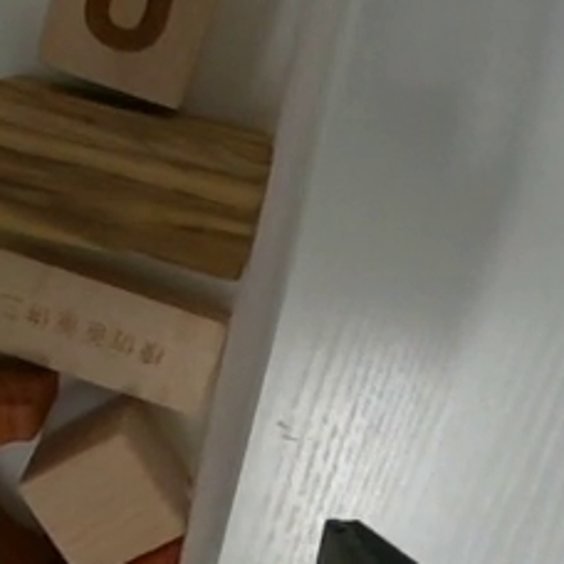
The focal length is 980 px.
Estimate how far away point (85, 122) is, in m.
0.196
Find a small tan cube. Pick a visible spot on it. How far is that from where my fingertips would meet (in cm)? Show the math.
Where the fingertips would meet: pixel (143, 549), depth ≈ 14.9 cm
Small tan cube: pixel (107, 483), depth ≈ 22.1 cm
Ahead = object depth − fingertip depth = 22.1 − 14.9 = 7.2 cm
Right of the fingertips ≈ -0.9 cm
Down from the fingertips ≈ -0.4 cm
Total distance = √(ahead² + right² + down²) = √(7.2² + (-0.9)² + (-0.4)²) = 7.3 cm
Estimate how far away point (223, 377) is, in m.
0.230
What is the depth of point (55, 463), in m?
0.224
